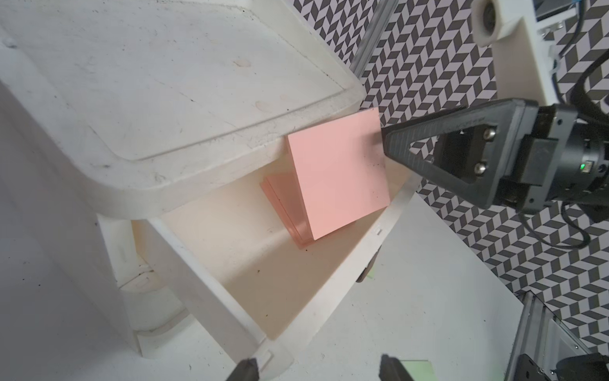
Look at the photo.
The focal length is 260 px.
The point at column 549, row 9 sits 181 millimetres from the camera.
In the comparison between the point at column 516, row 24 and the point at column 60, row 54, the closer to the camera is the point at column 60, row 54.
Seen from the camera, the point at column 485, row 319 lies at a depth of 513 millimetres.
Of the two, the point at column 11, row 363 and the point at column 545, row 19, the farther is the point at column 11, row 363.
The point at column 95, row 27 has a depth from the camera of 189 millimetres.
